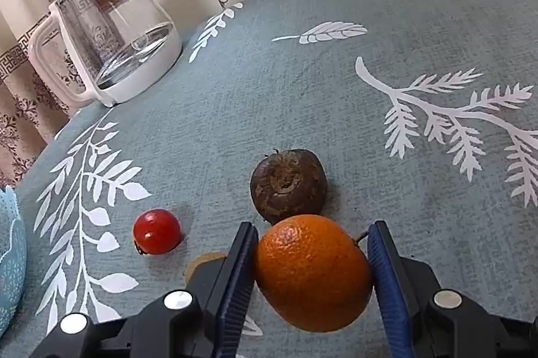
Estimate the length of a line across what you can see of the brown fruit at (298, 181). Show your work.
True span: about 4.0 cm
Edges: (250, 193), (325, 175)
Span in the image = sqrt((325 - 250)^2 + (193 - 175)^2) = 77 px
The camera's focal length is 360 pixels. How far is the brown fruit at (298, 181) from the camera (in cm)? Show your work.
Distance from the camera = focal length * true span / span in the image = 360 * 4.0 / 77 = 18.7 cm
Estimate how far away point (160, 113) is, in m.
0.351
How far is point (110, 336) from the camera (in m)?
0.066
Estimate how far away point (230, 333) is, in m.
0.075
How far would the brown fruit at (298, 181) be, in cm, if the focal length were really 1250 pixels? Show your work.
Distance from the camera = focal length * true span / span in the image = 1250 * 4.0 / 77 = 64.9 cm
